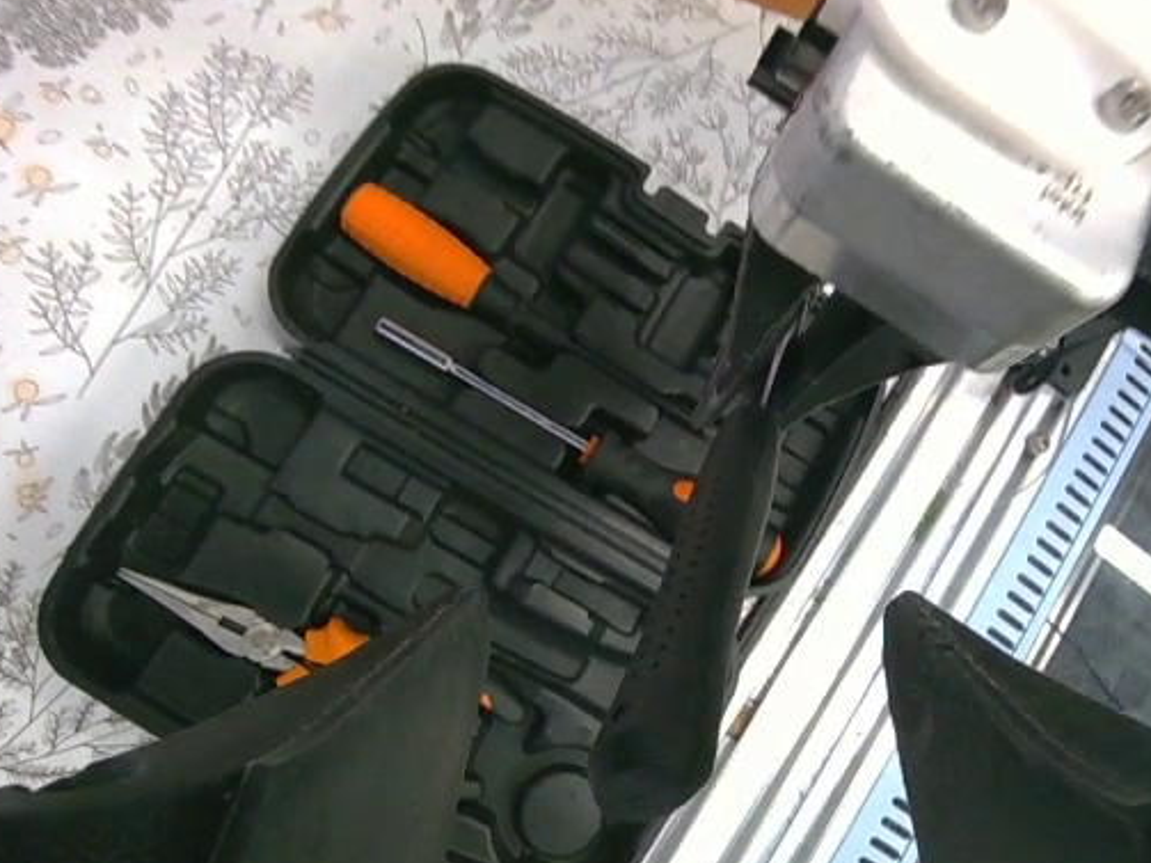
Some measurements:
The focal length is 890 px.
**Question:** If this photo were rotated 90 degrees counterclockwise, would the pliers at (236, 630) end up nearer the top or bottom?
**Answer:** Bottom

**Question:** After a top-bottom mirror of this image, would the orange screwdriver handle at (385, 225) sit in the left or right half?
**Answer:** Left

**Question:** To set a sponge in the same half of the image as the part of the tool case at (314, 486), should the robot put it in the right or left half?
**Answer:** Left

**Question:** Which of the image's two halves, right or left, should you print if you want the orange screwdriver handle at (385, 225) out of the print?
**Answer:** Right

